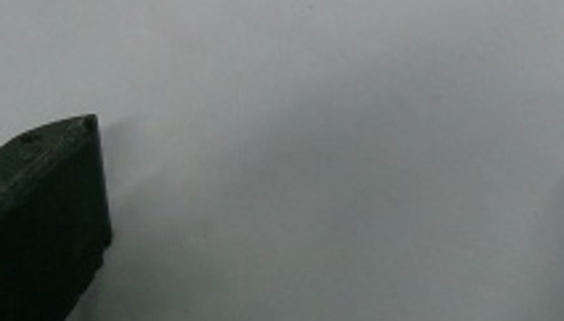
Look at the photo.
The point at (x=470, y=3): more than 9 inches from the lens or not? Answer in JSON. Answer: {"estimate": false}
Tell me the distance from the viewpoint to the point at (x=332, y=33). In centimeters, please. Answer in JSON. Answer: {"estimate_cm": 11.5}
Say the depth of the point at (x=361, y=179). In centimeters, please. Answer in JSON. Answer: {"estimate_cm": 10.4}
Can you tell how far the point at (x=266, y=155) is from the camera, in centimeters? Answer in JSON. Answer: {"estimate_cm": 10.7}
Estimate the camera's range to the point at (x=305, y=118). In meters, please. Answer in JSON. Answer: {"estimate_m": 0.109}
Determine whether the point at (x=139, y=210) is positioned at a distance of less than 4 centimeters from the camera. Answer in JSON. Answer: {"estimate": false}
